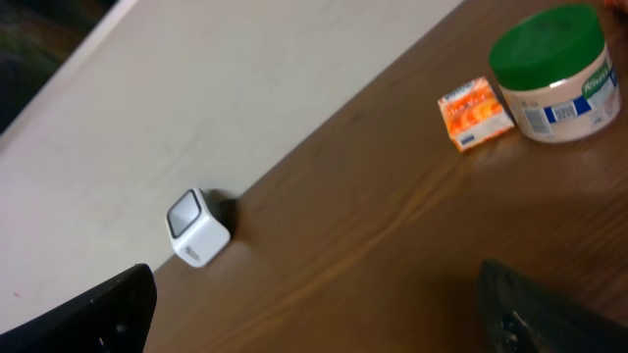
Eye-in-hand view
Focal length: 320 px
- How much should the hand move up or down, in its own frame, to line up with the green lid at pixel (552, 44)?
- up 6.3 cm
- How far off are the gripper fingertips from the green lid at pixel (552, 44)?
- 23.7 cm
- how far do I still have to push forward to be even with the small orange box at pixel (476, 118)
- 22.1 cm
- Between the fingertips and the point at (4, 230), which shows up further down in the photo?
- the fingertips
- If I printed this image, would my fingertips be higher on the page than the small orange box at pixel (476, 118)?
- no
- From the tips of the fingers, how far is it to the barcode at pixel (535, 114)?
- 24.1 cm
